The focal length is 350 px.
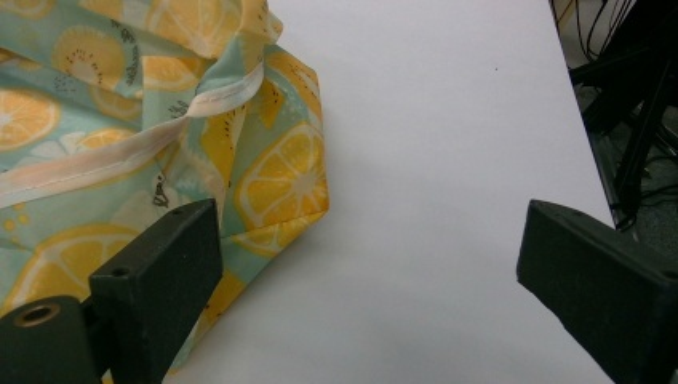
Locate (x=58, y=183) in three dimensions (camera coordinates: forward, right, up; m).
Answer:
(0.080, -0.065, 0.002)

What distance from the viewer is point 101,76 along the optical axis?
0.170m

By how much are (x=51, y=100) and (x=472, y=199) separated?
9.35 inches

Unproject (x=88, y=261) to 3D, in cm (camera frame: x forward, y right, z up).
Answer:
(8.2, -5.9, -1.7)

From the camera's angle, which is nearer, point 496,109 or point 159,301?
point 159,301

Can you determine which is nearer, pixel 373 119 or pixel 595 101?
pixel 373 119

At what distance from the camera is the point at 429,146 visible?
0.667ft

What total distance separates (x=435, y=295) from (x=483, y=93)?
14.9 cm

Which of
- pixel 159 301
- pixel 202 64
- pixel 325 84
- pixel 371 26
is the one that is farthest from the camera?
pixel 371 26

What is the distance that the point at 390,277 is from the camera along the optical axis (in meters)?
0.157

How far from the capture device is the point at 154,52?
0.516 ft

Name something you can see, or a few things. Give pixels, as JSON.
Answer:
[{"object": "bag", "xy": [162, 120]}]

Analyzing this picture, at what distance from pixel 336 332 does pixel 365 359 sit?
0.050ft

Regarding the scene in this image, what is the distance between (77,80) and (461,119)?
22.4 cm

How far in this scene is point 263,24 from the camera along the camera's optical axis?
12.2 centimetres

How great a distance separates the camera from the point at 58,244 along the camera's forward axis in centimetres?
7.9

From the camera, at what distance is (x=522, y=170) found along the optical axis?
0.201m

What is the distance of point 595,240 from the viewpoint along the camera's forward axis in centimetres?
7.2
